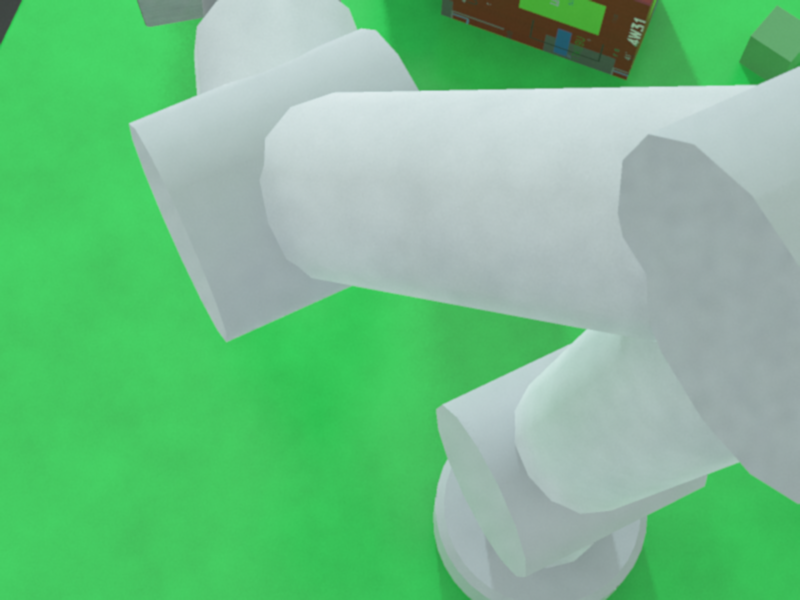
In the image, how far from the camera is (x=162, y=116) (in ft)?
1.485

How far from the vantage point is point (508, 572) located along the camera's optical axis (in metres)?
0.671

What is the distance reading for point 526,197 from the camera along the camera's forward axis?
33.2 cm

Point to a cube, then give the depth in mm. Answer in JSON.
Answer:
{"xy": [773, 45], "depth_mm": 803}

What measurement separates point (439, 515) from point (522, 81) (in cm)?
28.2

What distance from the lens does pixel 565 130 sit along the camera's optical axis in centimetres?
33.1

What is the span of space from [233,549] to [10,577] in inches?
4.51

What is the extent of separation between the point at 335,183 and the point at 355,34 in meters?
0.093

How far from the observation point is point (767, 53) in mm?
807

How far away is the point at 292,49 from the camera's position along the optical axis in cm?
47.3

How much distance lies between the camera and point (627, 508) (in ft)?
1.853

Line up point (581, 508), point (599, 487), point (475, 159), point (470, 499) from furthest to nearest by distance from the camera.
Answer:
point (470, 499) > point (581, 508) > point (599, 487) > point (475, 159)

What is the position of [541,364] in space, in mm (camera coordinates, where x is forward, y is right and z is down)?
(582, 60, 28)

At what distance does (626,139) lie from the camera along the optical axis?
312 millimetres

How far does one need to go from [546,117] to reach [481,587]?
0.379m

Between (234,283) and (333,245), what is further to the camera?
(234,283)

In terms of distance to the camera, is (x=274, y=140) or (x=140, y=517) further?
(x=140, y=517)

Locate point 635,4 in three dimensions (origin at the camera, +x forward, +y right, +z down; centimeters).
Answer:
(75.7, 13.1, -16.4)
